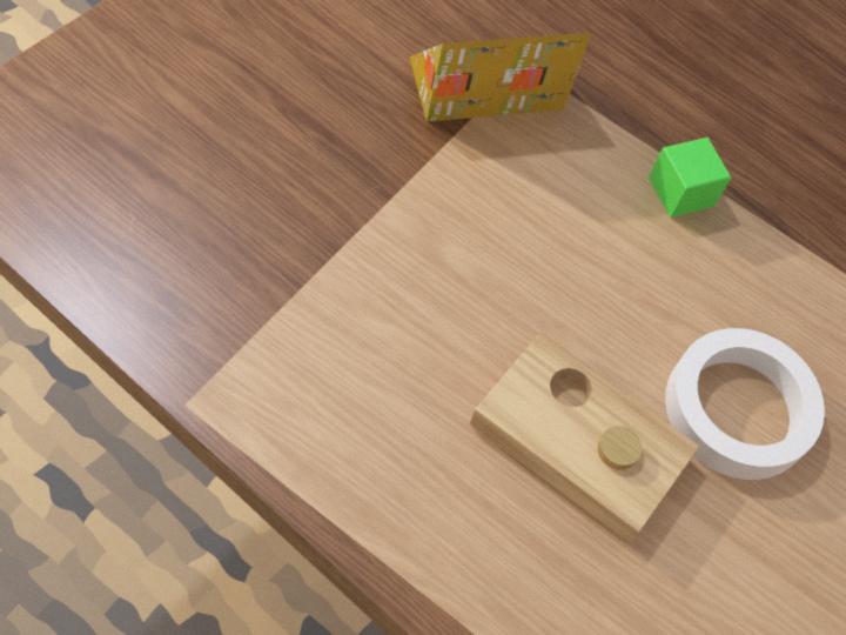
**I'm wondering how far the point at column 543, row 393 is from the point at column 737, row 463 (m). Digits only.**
0.139

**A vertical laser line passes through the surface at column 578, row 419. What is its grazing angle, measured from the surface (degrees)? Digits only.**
90

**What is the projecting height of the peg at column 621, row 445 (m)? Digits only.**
0.009

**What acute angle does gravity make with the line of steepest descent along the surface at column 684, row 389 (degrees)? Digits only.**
90

